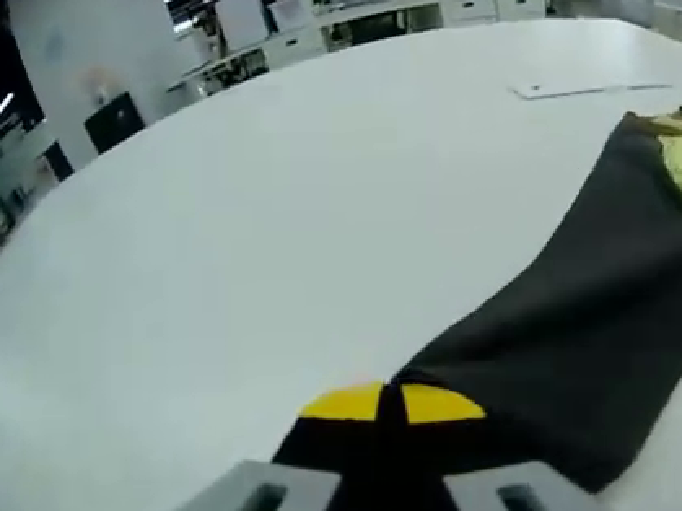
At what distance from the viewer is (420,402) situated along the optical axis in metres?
0.096

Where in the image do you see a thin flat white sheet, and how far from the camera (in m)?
[583,88], 0.334 m

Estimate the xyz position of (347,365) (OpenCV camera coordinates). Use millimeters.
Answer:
(3, 60, 183)

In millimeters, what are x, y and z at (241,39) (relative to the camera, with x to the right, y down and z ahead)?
(-689, -1367, 1848)

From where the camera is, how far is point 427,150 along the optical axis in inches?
12.38

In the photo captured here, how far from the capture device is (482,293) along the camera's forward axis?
0.611ft

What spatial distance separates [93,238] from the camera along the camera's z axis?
450 millimetres

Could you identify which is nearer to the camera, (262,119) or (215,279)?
(215,279)

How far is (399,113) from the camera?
0.397 m

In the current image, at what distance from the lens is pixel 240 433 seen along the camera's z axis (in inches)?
6.71

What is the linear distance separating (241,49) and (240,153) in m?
1.919

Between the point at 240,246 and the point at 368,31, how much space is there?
3071mm

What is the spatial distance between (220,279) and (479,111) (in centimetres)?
32.5

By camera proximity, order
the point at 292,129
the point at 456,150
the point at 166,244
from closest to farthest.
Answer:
the point at 456,150, the point at 166,244, the point at 292,129

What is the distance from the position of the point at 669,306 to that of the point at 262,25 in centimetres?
236.4

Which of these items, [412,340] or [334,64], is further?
[334,64]

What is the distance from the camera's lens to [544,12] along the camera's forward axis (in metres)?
1.640

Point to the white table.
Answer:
(257, 231)

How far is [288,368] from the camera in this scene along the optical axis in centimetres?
19.3
